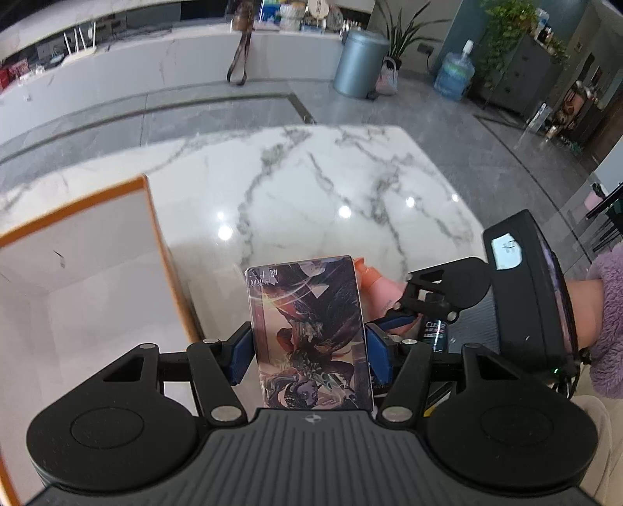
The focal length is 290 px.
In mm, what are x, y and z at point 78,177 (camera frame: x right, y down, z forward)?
(-370, -129, 336)

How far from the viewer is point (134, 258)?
0.290 m

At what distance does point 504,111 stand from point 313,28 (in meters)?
2.196

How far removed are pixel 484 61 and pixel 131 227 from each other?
106.47 inches

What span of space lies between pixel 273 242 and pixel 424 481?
323mm

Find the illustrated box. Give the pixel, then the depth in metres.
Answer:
(309, 334), 0.123 metres

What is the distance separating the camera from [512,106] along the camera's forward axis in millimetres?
2024

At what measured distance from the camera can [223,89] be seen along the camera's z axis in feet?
4.070

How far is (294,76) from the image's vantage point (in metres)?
1.404

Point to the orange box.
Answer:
(164, 248)

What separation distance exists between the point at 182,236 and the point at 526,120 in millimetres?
3509

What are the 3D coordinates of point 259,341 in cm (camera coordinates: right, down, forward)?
(-2.3, 3.7, 12.3)

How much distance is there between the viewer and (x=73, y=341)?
222 mm

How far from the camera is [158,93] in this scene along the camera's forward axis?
1.149 meters

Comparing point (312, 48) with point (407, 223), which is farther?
point (312, 48)

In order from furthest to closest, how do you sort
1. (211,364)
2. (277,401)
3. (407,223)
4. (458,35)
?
(458,35) > (407,223) > (277,401) > (211,364)

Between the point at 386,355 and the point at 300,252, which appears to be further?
the point at 300,252

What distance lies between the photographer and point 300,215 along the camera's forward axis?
380 millimetres

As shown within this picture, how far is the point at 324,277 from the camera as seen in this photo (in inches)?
5.14
